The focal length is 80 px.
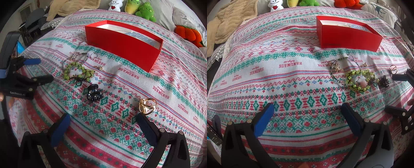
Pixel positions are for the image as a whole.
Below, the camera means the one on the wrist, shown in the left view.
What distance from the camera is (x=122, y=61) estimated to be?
0.15 m

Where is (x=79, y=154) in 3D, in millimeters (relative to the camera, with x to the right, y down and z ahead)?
(-31, 80, 72)

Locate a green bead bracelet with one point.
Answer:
[77,72]

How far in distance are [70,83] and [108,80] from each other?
65 mm

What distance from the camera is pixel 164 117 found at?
100mm

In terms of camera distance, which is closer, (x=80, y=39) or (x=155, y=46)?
(x=155, y=46)

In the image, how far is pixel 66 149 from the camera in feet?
0.24

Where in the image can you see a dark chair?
[34,21]

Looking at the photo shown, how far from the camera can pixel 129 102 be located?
11.4cm

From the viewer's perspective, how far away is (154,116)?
10.2 cm

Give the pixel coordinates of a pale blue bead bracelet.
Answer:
(140, 36)

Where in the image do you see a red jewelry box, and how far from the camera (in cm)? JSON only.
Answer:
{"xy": [123, 42], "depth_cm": 12.9}

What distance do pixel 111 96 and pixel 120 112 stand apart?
2.9cm

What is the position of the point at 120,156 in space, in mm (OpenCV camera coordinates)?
(21, 80, 72)

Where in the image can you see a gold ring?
[147,106]

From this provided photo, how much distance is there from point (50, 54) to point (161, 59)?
0.31m

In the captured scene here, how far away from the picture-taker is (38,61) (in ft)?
0.53

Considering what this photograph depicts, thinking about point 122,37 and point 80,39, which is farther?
point 80,39

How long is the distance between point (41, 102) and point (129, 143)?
0.15m

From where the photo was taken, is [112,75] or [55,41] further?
[55,41]

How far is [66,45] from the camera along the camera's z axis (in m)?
0.18

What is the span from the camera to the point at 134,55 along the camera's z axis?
0.13 metres
